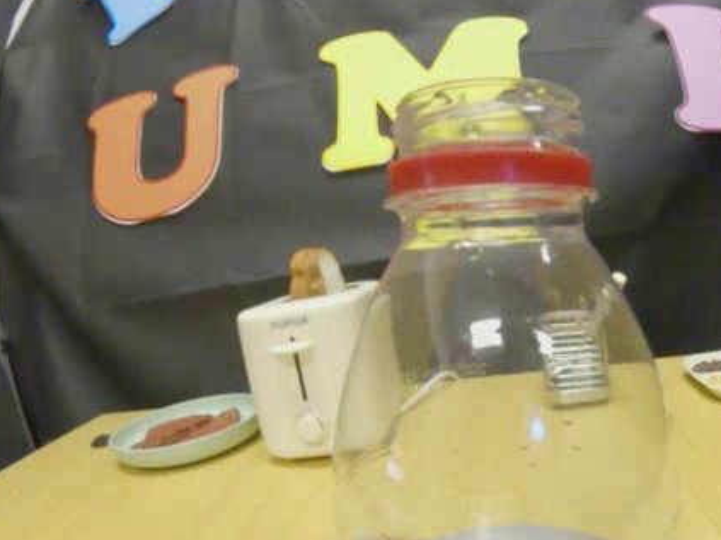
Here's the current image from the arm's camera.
the white toaster near (299,373) range from camera: 48.7 centimeters
straight-line distance the white toaster near (299,373) to point (566,270): 42.2 centimeters
point-to-point distance point (520,348)–point (215,460): 51.8 centimeters
est. distance point (336,22) to point (254,31): 16.1 centimeters
point (174,295) depth: 93.2 centimeters
